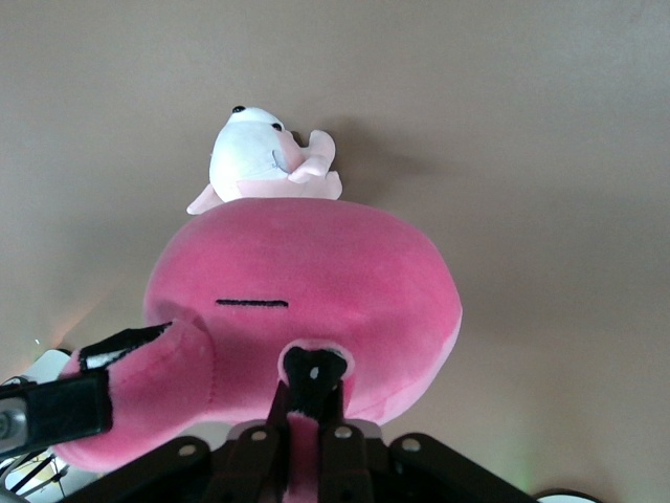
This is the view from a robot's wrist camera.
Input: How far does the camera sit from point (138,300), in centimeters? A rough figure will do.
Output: 79 cm
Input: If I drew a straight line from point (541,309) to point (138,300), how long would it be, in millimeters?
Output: 703 mm
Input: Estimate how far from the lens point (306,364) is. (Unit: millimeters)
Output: 141 mm
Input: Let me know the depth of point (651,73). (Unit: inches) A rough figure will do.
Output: 16 in
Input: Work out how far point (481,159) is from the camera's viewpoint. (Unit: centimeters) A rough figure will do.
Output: 48 cm
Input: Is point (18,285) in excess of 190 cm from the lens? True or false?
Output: false
